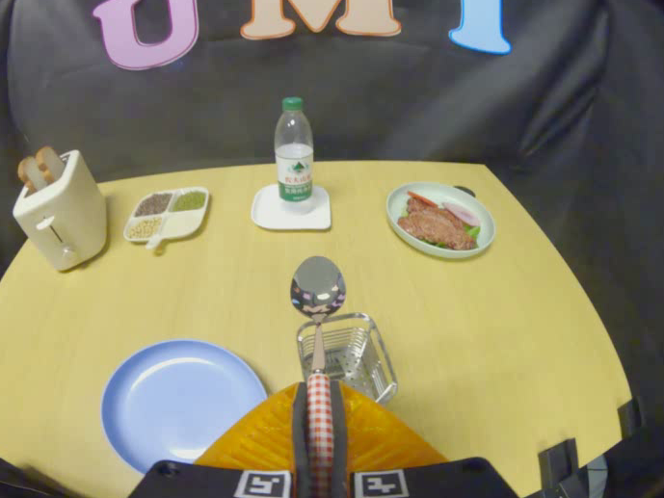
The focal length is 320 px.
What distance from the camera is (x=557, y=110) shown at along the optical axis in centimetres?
62.9

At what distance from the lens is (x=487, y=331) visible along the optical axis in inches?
15.06

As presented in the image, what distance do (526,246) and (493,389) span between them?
354mm

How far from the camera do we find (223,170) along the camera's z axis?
0.689m

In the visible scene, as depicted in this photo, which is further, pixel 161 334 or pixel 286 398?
pixel 161 334

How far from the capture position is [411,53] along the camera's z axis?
0.579 meters

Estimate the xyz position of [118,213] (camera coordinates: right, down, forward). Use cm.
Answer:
(-45.4, -9.3, 55.9)

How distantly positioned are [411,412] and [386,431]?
0.826ft

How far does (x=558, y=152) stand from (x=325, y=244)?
782 millimetres

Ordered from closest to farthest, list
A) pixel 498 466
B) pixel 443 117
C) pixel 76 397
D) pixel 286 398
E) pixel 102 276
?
pixel 286 398
pixel 498 466
pixel 76 397
pixel 102 276
pixel 443 117

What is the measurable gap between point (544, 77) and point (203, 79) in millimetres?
882

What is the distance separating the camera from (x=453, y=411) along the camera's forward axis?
293 mm

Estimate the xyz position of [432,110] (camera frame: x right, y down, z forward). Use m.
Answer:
(0.251, -0.398, 0.689)

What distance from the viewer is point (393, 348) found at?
1.192ft

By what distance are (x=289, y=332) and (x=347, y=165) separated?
1.614 feet

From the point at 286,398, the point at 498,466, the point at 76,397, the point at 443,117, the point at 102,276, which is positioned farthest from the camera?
the point at 443,117

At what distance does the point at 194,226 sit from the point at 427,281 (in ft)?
1.291

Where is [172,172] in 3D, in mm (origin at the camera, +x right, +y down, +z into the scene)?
(-386, -218, 684)

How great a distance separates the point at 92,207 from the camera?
0.455 metres

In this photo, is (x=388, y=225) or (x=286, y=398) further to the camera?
(x=388, y=225)

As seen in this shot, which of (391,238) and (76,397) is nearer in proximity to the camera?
(76,397)

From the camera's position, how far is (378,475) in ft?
0.198

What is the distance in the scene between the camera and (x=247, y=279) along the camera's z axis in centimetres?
44.4
